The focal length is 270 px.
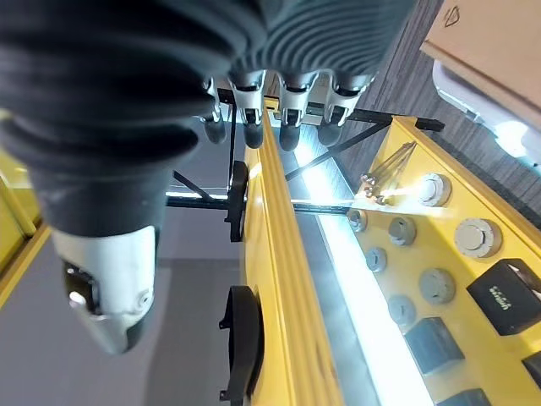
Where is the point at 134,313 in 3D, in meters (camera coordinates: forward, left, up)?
(0.077, 0.035, -0.028)

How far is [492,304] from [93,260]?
0.682 m

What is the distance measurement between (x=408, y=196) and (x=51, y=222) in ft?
2.944

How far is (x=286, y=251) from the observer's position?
1.320 feet

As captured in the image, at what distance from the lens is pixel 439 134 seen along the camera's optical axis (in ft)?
3.053

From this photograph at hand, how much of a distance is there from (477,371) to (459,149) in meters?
0.644

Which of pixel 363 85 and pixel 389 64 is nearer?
pixel 363 85

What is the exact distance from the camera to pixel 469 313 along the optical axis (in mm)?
581

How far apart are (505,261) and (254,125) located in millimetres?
595

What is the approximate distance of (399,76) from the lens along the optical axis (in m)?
1.165

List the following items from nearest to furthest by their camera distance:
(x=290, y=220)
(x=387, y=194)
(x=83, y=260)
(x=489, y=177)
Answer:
(x=83, y=260)
(x=290, y=220)
(x=489, y=177)
(x=387, y=194)

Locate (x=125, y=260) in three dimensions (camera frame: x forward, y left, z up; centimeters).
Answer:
(6.9, 3.4, -1.1)

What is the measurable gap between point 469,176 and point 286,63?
0.762 m

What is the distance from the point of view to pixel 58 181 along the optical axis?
0.058 metres

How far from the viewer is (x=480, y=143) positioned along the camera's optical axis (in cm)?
78.2

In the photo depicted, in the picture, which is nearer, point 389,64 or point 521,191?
point 521,191

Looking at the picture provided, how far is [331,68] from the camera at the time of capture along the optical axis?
89 millimetres

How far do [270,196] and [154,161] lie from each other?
44.2 centimetres

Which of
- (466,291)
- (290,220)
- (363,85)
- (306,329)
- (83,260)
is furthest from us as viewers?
(466,291)

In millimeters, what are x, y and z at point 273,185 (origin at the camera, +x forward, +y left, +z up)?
(529, -33, 60)

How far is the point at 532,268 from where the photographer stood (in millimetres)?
475

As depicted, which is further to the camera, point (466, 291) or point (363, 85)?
point (466, 291)

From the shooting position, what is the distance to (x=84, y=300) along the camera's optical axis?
2.72 inches
